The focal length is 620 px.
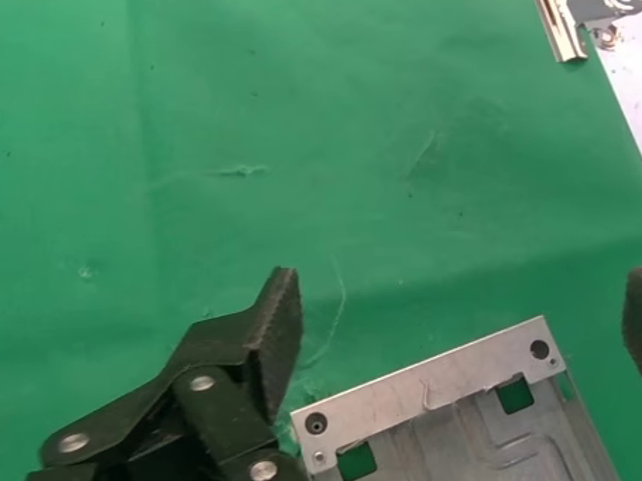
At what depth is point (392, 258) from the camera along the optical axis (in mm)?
292

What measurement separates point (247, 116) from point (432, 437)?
189 mm

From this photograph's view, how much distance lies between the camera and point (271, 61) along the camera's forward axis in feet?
1.142

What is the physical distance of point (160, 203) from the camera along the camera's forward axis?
1.018ft

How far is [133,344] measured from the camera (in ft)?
0.926

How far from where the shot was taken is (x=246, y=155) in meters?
0.321

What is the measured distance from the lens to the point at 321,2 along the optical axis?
0.367 meters

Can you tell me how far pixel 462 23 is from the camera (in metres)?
0.357

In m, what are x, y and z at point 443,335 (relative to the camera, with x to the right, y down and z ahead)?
(0.056, 0.043, 0.273)

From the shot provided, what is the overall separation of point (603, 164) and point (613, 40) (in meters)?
0.096

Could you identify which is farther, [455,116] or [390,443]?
[455,116]

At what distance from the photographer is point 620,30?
0.354 m

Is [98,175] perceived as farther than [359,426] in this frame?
Yes

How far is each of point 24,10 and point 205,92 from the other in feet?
0.349

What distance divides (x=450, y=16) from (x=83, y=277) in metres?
0.242

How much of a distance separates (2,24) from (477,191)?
261mm

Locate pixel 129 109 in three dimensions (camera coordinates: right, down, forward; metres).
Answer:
(-0.094, -0.066, 0.333)

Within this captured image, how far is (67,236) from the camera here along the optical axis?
1.001 feet

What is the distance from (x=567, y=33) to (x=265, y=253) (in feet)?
0.709

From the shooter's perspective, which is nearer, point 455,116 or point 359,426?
point 359,426

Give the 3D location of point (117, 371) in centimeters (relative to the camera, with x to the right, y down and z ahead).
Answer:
(-8.4, 5.6, 27.8)
